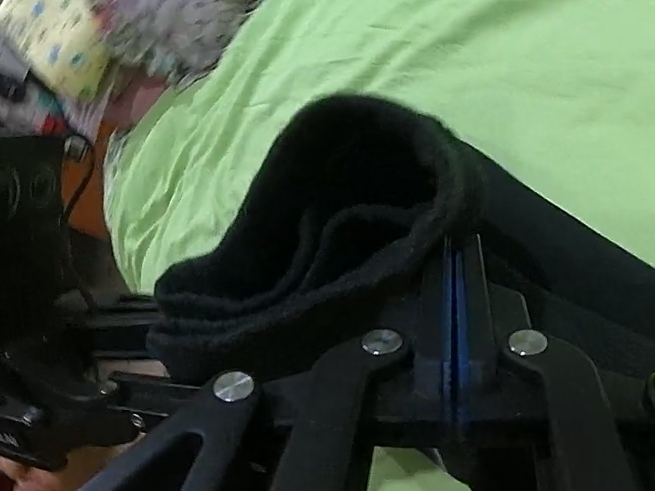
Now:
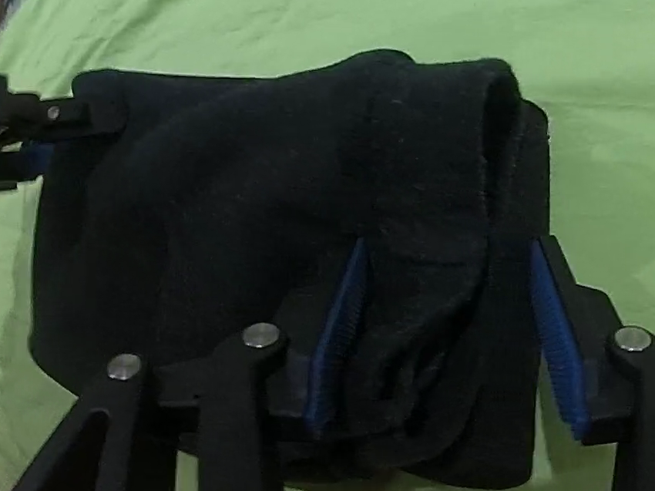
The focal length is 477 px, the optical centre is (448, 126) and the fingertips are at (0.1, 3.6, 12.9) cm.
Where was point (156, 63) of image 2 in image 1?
[466, 102]
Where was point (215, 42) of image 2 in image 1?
[540, 106]
